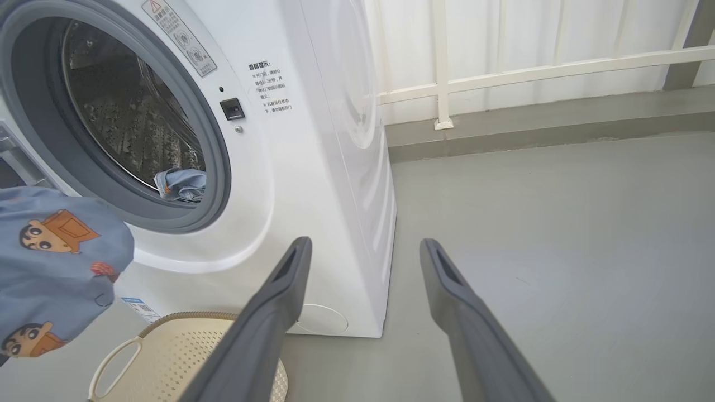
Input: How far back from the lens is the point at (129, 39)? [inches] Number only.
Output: 10.6
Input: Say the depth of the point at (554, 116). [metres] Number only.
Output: 0.970
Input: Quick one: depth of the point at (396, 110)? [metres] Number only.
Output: 1.145
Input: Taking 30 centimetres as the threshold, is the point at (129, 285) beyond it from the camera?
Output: yes
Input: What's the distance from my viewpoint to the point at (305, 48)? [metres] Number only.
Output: 0.261
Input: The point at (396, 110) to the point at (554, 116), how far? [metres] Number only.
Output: 0.579
